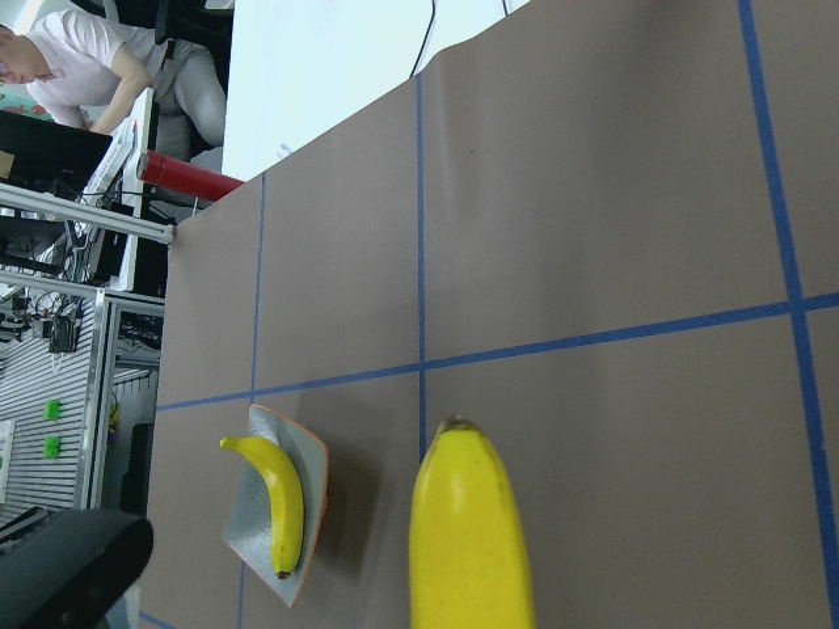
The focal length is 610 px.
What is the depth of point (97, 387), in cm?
175.7
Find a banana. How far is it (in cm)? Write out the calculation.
Location: (264, 452)
Endpoints: (249, 436), (300, 555)
Apparent span = √((300 - 249)² + (555 - 436)²) = 129 px
Real span ≈ 17.2 cm
Distance = focal length · real span / apparent span = 610 · 17.2 / 129 = 81.3 cm
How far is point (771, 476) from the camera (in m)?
0.45
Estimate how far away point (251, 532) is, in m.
0.85
